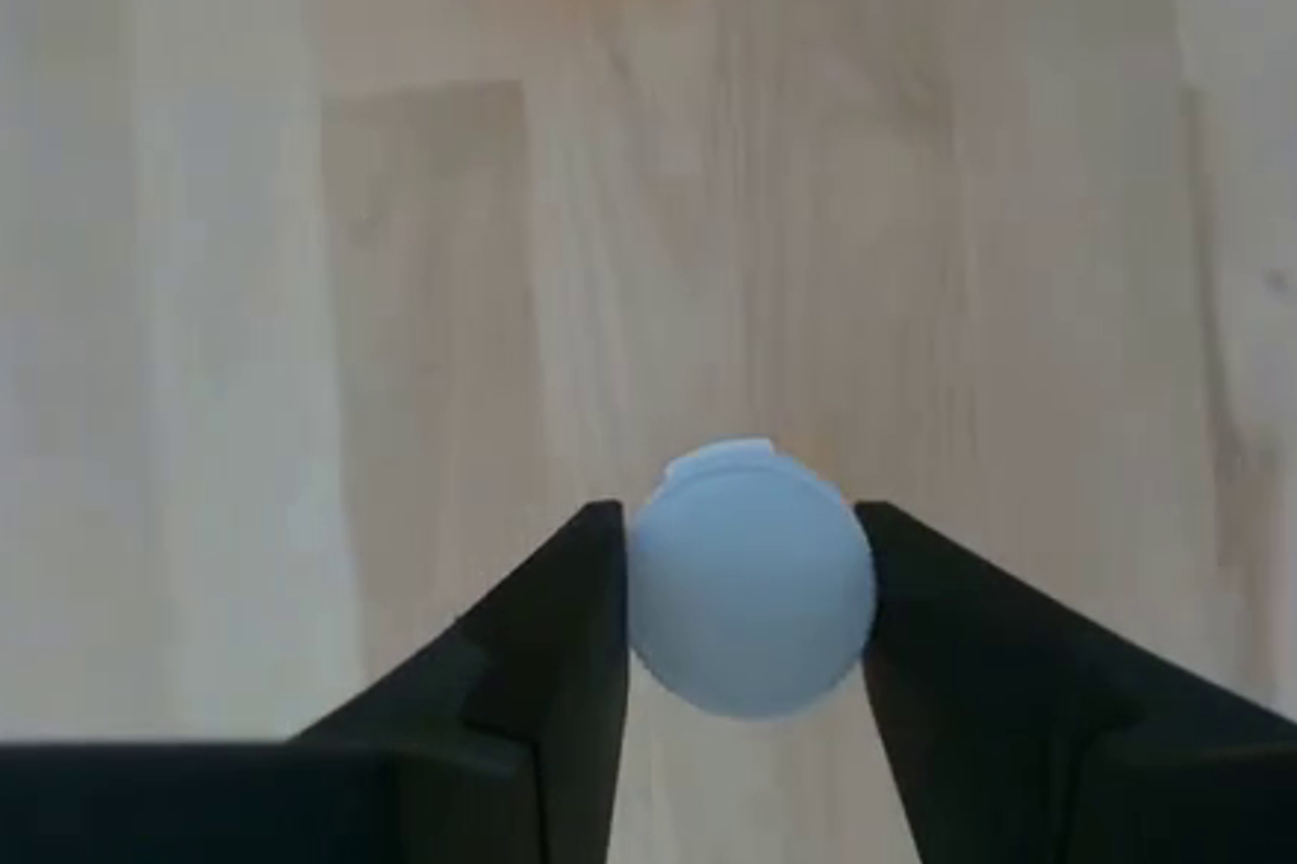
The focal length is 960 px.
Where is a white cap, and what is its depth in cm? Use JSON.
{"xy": [747, 552], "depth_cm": 9.8}
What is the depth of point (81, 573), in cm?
22.0
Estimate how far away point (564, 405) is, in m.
0.205
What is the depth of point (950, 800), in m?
0.079
